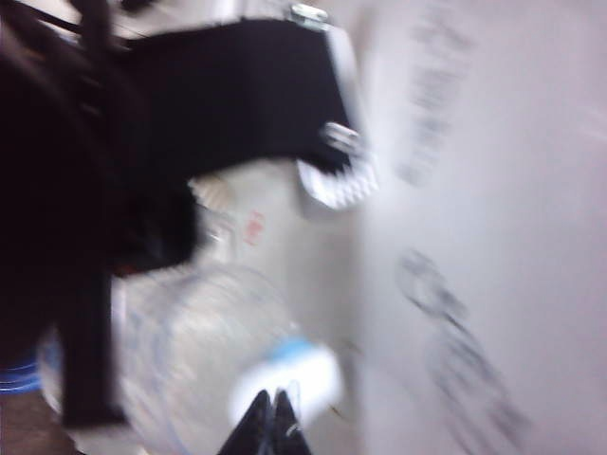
Input: Which sits closer to the camera, point (323, 363) or point (52, 325), in this frame?
Output: point (52, 325)
Input: Guess how far point (485, 193) is from the lens. (in centimetres)
Output: 12.4 cm
Input: Which is farther out, point (416, 107) or point (583, 44)?
Output: point (416, 107)
Input: How far is point (352, 401) from where the picture was taken? (in centimetres)
Output: 14.8 cm
Input: Looking at this photo, what's the depth of point (447, 35)? (in centimetres)
Output: 15.5 cm
